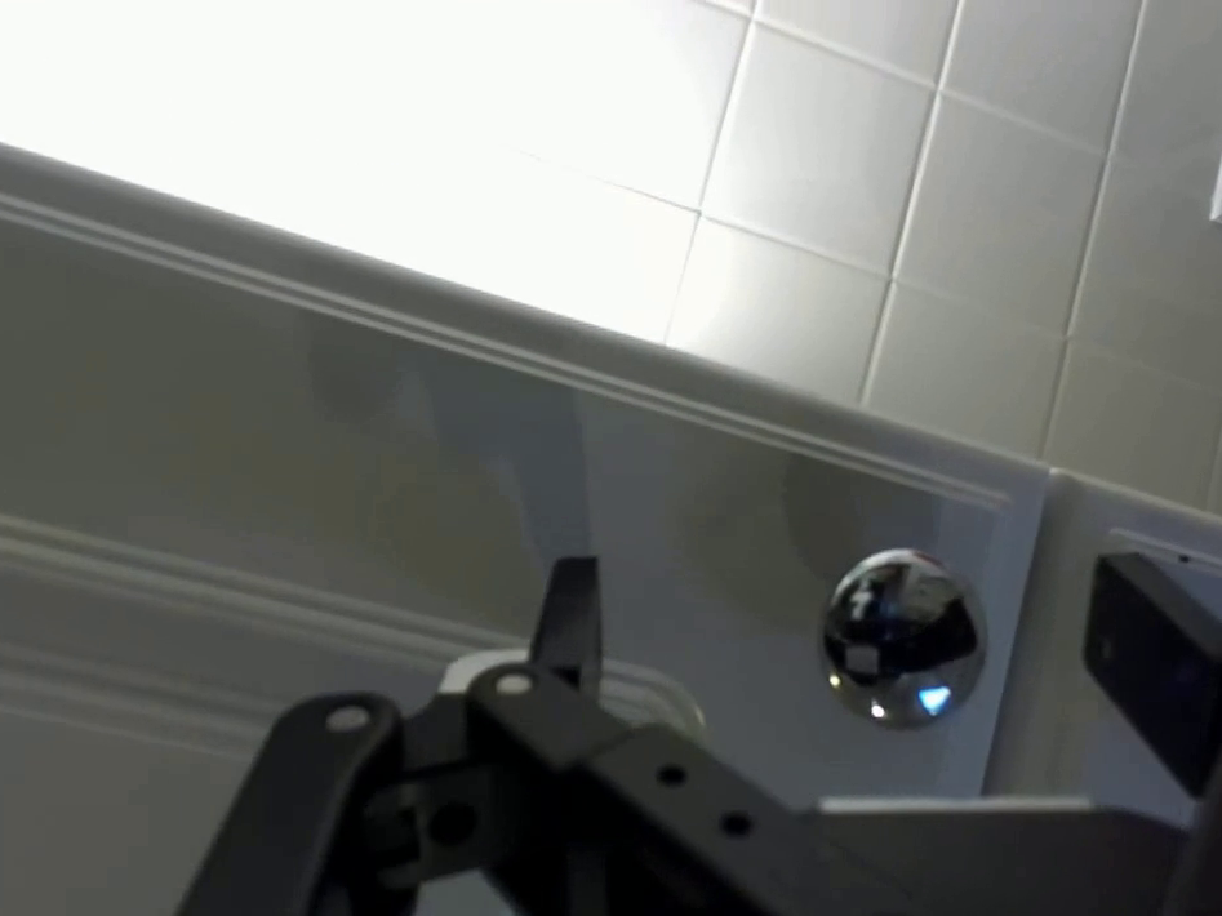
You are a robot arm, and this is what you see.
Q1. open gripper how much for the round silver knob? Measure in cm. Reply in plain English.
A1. The width across the round silver knob works out to 2.9 centimetres.

